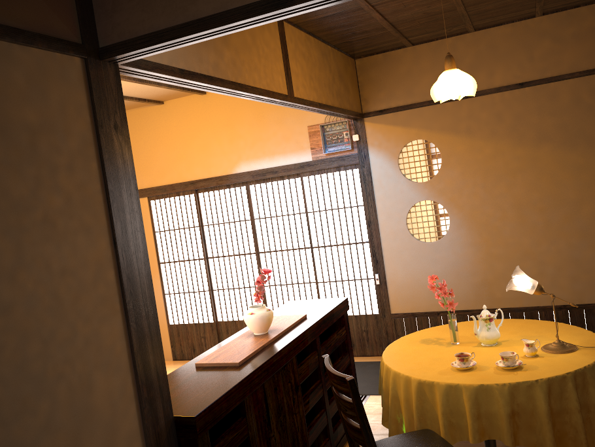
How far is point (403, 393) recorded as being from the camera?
3361 mm

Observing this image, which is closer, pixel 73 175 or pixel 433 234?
pixel 73 175

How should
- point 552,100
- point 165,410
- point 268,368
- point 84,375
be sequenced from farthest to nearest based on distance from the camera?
point 552,100 → point 268,368 → point 165,410 → point 84,375

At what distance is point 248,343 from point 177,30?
1.90 m

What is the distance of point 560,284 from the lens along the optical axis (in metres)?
5.33

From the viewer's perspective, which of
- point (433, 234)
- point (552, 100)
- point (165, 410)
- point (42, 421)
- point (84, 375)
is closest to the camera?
point (42, 421)

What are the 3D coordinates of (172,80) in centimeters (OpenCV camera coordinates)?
(-61, -69, 279)

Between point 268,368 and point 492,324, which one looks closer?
point 268,368

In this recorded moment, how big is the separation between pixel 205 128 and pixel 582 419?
4778 mm

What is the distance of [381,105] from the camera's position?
575 cm

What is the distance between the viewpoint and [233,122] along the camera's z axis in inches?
251

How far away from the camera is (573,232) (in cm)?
525

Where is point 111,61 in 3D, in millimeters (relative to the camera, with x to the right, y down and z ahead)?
(-738, -644, 2277)

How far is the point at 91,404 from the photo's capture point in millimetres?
2020

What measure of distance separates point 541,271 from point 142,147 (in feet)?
14.9

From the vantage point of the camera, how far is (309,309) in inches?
164

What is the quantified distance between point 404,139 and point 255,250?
6.74 feet

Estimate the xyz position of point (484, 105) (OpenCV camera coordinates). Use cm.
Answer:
(173, -110, 540)

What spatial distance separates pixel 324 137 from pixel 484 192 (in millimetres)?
1669

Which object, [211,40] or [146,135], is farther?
[146,135]

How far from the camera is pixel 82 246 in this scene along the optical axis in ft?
6.77

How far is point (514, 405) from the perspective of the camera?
9.87ft

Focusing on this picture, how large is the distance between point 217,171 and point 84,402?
468 centimetres
